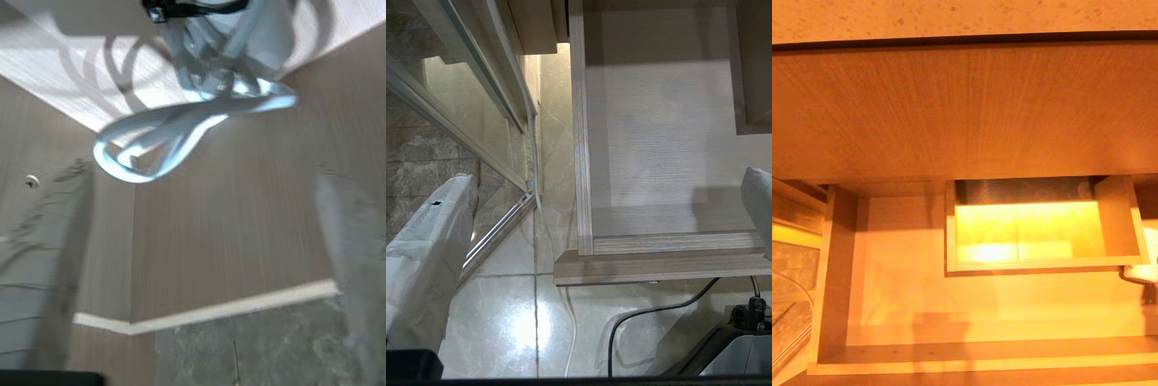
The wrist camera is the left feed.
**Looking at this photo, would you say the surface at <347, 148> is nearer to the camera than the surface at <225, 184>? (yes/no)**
yes

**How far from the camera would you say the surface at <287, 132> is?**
It's about 22.2 cm away.

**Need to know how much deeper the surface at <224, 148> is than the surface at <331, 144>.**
Roughly 4.2 cm farther from the camera.

